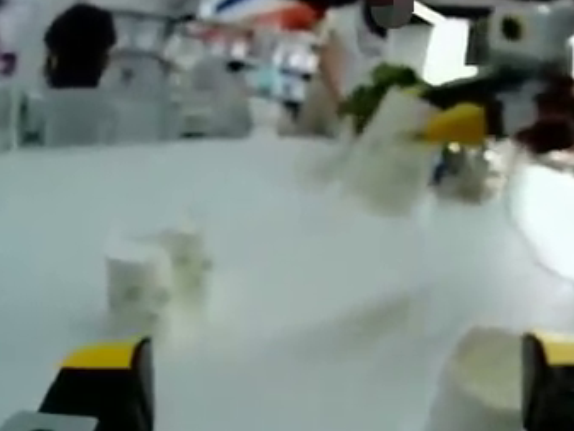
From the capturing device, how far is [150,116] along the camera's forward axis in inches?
42.79

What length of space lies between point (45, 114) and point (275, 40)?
511.5 cm

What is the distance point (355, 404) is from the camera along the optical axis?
258 mm

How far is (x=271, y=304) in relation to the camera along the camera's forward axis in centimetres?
38.5

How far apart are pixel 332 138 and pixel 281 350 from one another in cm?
129.6

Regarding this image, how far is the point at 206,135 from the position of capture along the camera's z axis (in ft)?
8.70

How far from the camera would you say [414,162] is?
0.817 feet

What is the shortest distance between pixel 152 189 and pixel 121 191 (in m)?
0.06

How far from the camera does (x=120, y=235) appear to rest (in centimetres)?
48.4

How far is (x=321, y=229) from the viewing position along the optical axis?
1.953 ft

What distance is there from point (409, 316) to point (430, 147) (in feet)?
0.70

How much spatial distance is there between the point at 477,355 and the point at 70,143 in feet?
3.68

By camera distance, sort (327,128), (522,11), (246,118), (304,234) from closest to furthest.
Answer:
(522,11), (304,234), (327,128), (246,118)

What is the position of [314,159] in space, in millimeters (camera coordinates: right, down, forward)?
(84, -172, 1108)

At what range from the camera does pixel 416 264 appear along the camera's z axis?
0.50 meters

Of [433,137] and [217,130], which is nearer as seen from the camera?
[433,137]

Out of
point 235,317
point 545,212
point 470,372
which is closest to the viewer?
point 470,372

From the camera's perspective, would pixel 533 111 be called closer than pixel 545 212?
Yes

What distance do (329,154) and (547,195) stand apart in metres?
0.80

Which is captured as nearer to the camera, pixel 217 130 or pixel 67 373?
pixel 67 373

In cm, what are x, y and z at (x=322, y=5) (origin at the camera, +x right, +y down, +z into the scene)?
(55.0, -364.3, 557.2)

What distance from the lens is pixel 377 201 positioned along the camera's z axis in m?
0.26

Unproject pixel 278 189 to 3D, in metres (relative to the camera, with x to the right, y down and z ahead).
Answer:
(-0.018, -0.054, 0.768)
